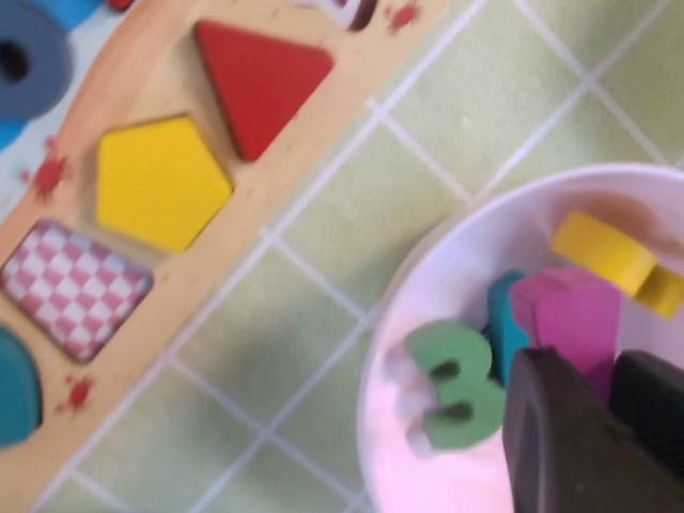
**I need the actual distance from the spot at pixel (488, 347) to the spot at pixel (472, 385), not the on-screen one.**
1.3 centimeters

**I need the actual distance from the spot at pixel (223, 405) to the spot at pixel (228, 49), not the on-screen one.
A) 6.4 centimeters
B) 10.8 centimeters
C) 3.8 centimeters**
B

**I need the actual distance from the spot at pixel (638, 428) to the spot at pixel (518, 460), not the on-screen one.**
2.0 centimeters

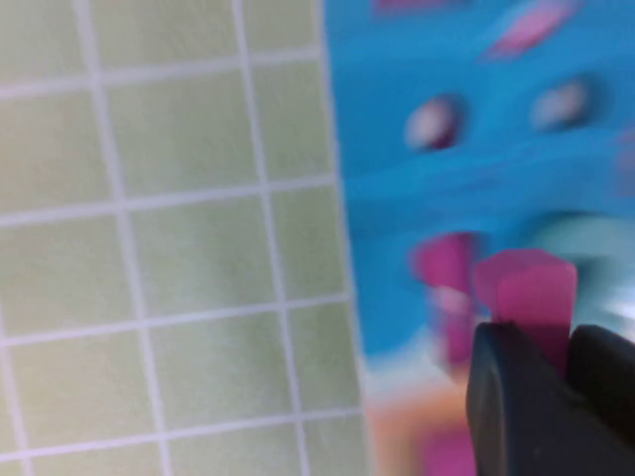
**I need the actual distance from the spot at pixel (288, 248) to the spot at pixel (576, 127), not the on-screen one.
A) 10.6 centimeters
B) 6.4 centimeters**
A

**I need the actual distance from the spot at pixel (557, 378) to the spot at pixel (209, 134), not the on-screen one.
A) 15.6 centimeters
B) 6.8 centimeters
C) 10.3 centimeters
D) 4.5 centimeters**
A

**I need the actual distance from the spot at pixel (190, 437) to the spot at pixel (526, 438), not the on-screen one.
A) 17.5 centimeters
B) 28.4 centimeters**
A

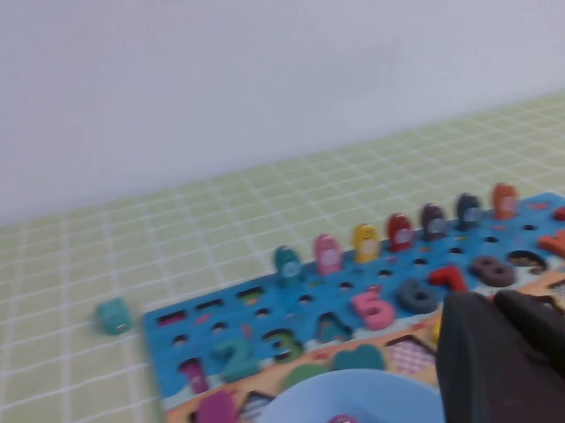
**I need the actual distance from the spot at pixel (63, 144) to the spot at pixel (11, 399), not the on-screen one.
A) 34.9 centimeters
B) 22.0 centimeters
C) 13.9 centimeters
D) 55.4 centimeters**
A

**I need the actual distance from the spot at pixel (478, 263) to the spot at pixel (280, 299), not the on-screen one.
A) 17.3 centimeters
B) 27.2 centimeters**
A

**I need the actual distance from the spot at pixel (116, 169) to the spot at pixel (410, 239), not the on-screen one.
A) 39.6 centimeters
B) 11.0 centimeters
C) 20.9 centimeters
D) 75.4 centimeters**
A

